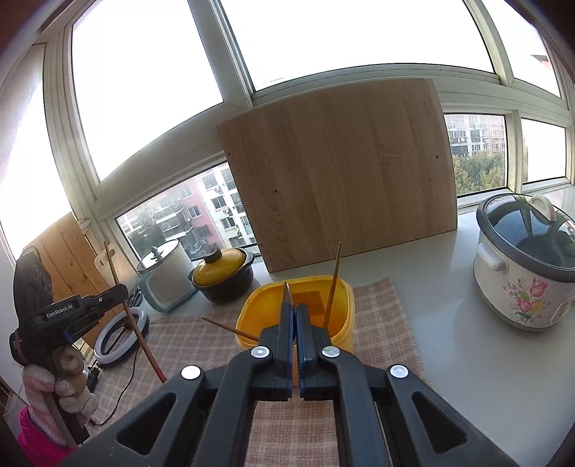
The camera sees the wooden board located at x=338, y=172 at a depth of 47 cm.
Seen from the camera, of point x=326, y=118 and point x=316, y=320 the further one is point x=326, y=118.
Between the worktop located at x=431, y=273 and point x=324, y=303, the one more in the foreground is point x=324, y=303.
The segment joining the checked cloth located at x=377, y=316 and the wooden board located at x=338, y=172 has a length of 32 cm.
